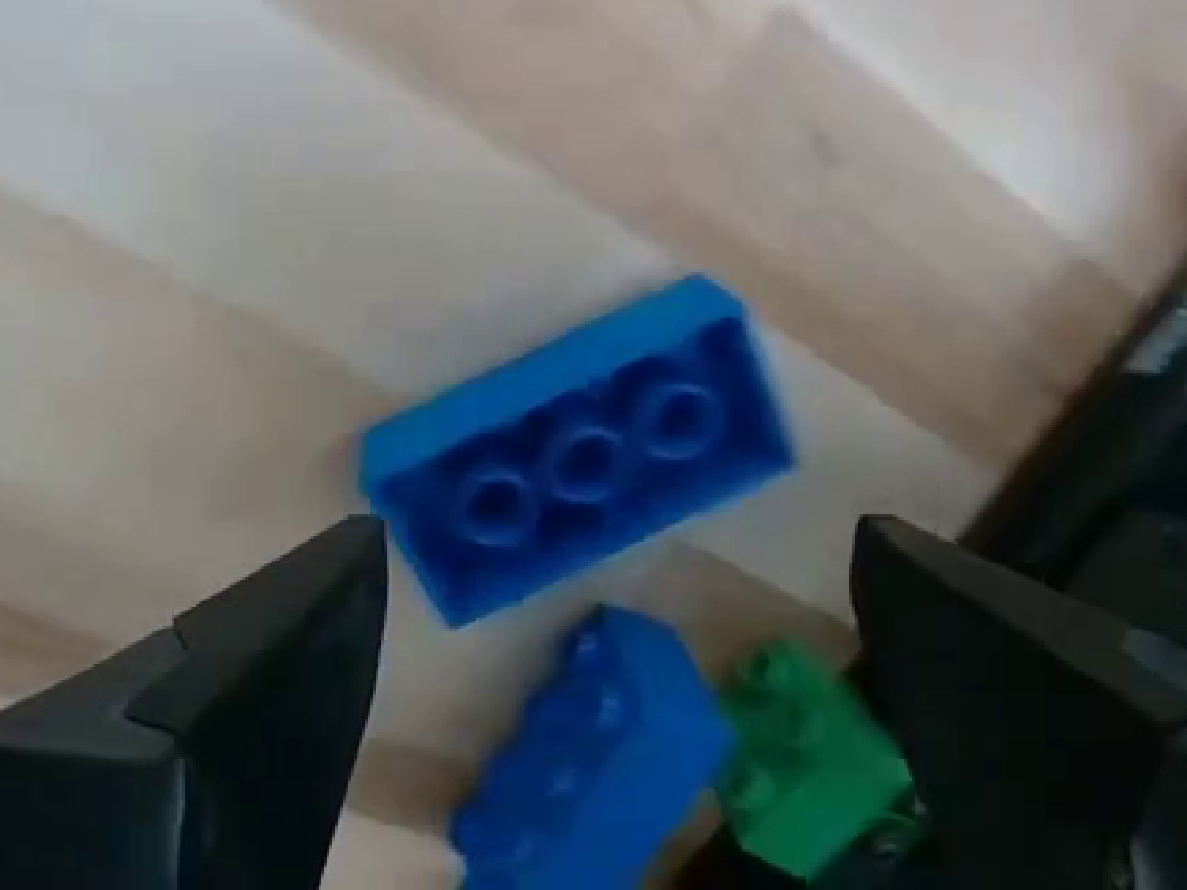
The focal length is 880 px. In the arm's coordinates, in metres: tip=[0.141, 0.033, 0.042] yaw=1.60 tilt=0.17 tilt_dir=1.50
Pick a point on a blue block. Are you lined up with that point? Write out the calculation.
Blue block: at (616, 431)
Spot straight below the gripper: (561, 435)
Error right in the image ≈ 0.009 m
Error up in the image ≈ 0.000 m
Image right, in the arm's axes = (cos(yaw), sin(yaw)) = (cos(1.60), sin(1.60)) = (-0.029, 1.000)
Image up, in the arm's axes = (-sin(yaw), cos(yaw)) = (-1.000, -0.029)
Move = error right * image right + error up * image up = 0.009 * (-0.029, 1.000) + 0.000 * (-1.000, -0.029) = (0.000, 0.009) m
Target = tip + move = (0.141, 0.033) + (0.000, 0.009) = (0.141, 0.042) m
Length of the move = sqrt(0.000^2 + 0.009^2) = 0.009 m
Lined up (within 0.02 m)? 0.009 < 0.02, so yes
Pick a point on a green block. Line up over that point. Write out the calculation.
Green block: at (815, 777)
Spot straight below the gripper: (561, 435)
Error right in the image ≈ 0.046 m
Error up in the image ≈ -0.066 m
Image right, in the arm's axes = (cos(yaw), sin(yaw)) = (cos(1.60), sin(1.60)) = (-0.029, 1.000)
Image up, in the arm's axes = (-sin(yaw), cos(yaw)) = (-1.000, -0.029)
Move = error right * image right + error up * image up = 0.046 * (-0.029, 1.000) + (-0.066) * (-1.000, -0.029) = (0.065, 0.048) m
Target = tip + move = (0.141, 0.033) + (0.065, 0.048) = (0.206, 0.081) m
Length of the move = sqrt(0.065^2 + 0.048^2) = 0.081 m
Lined up to begin with (within 0.02 m)? 0.081 >= 0.02, so no
